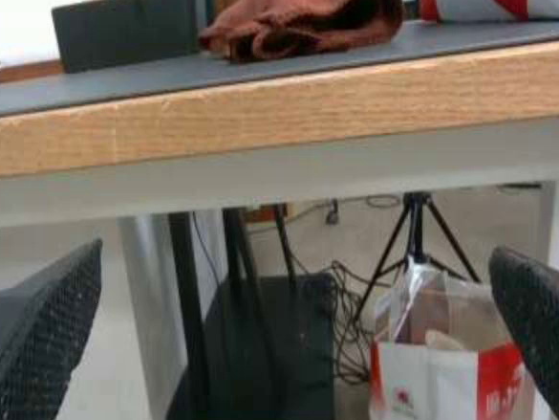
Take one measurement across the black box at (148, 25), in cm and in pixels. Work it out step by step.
Physical size ~ 23.6 cm
Edge pixels: (57, 41), (204, 16)
Size in pixels = sqrt((204 - 57)**2 + (41 - 16)**2) = 149 px
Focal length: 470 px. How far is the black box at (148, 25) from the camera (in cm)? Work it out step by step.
Distance from the camera = focal length * physical size / size in pixels = 470 * 23.6 / 149 = 74.4 cm
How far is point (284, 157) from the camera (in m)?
0.23
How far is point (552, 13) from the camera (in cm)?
26.8
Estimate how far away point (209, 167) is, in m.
0.24
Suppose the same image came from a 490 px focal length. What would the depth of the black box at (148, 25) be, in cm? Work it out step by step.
Distance from the camera = focal length * physical size / size in pixels = 490 * 23.6 / 149 = 77.6 cm
